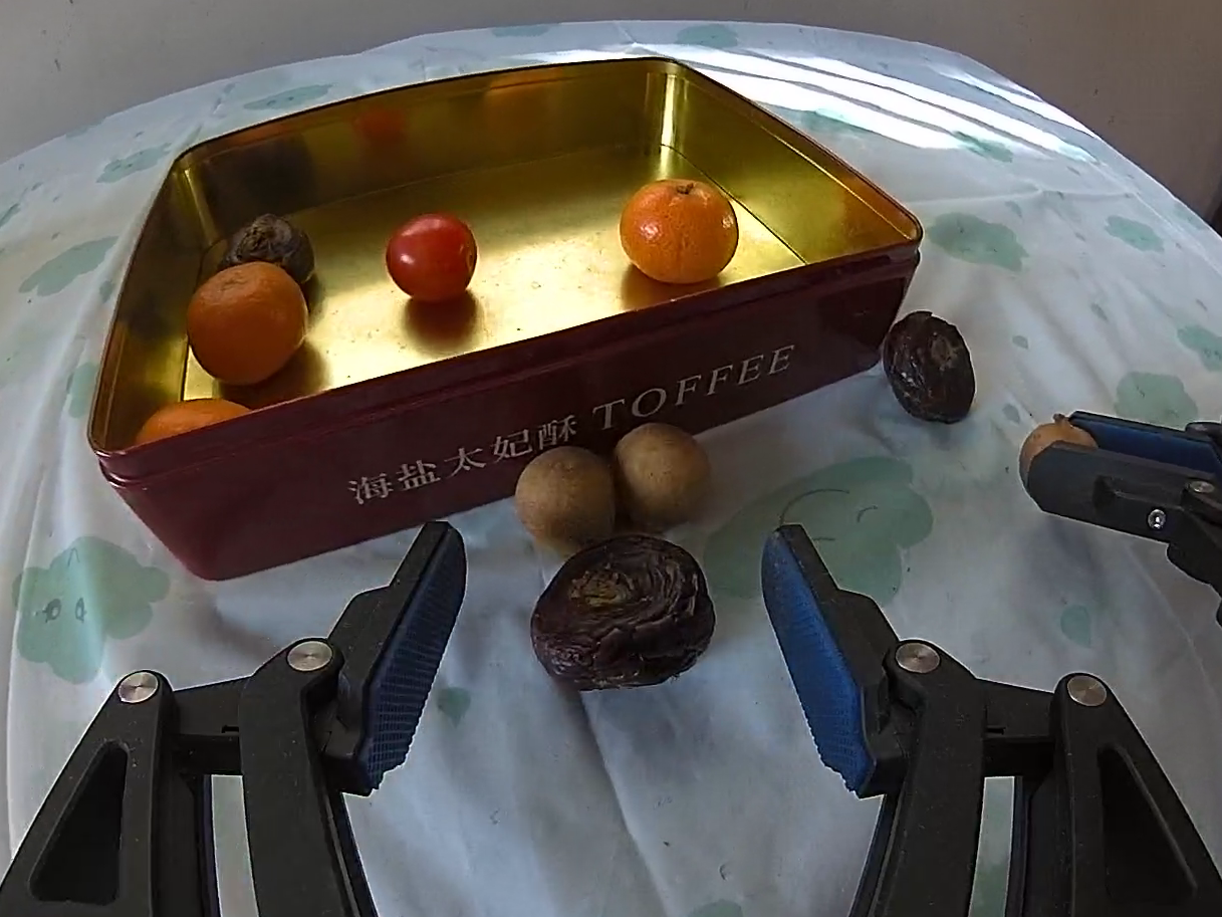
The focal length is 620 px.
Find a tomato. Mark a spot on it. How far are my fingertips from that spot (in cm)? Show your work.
Where the fingertips would meet: pixel (612, 534), depth ~ 13.1 cm
Tomato: pixel (432, 254), depth ~ 19.7 cm
Forward = object depth - fingertip depth = 19.7 - 13.1 = 6.6 cm
Right of the fingertips ~ -6.0 cm
Down from the fingertips ~ -7.4 cm
Total distance = sqrt(forward**2 + right**2 + down**2) = sqrt(6.6**2 + (-6.0)**2 + (-7.4)**2) = 11.6 cm
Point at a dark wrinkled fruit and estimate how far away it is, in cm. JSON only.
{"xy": [622, 624], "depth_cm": 11.0}
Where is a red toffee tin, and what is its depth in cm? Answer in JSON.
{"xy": [567, 425], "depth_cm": 14.6}
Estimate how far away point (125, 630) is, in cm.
11.4
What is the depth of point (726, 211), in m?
0.211
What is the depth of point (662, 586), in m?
0.115
